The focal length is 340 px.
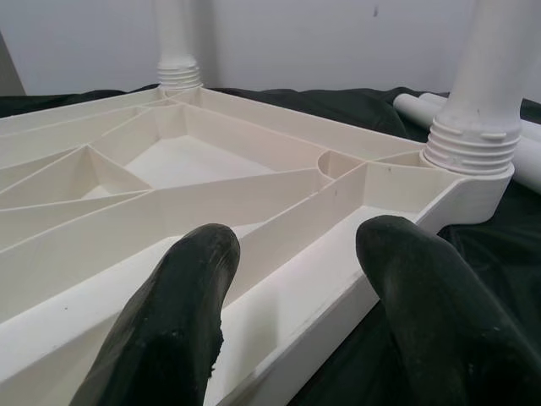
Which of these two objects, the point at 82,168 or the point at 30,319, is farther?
the point at 82,168

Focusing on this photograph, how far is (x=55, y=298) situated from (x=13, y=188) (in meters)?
0.09

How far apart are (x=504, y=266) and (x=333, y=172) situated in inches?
4.67

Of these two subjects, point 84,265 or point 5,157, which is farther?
point 5,157

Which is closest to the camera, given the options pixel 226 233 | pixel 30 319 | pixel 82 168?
pixel 226 233

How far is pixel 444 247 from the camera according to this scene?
7.4 centimetres

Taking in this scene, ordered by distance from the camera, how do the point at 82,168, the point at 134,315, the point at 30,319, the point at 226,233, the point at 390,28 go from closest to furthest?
the point at 134,315 → the point at 226,233 → the point at 30,319 → the point at 82,168 → the point at 390,28

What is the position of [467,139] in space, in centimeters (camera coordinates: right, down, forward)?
(12.2, -3.6, 20.9)

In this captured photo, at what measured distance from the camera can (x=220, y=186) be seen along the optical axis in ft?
0.68

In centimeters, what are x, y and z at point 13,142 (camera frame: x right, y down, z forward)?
(-22.2, -4.8, 29.4)

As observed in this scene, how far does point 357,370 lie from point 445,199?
0.374ft

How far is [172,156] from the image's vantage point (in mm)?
332

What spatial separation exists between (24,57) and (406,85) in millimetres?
549

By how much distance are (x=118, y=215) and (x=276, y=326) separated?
0.341 ft

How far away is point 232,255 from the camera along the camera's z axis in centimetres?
9.4

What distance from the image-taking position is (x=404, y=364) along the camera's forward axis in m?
0.08

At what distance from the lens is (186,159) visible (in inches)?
12.74

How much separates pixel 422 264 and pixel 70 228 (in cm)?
16.9

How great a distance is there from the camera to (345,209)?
0.747 feet

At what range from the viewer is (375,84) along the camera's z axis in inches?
18.91

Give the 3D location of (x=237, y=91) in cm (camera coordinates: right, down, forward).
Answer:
(-4.5, -14.7, 47.4)

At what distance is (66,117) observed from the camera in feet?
1.13

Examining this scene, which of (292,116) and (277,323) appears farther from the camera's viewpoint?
(292,116)
